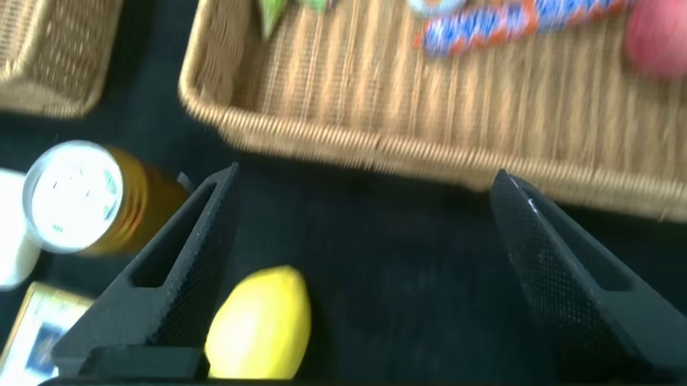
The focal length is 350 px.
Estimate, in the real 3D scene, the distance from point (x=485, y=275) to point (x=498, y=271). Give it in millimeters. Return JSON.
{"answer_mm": 10}
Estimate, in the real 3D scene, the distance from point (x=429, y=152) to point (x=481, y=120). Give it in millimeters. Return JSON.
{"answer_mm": 95}
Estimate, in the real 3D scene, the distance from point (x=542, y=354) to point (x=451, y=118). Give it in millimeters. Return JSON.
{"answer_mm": 189}
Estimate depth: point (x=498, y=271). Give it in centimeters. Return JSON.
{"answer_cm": 26.2}
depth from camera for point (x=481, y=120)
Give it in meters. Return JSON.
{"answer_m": 0.278}
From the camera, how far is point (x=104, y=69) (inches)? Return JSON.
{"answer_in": 11.7}
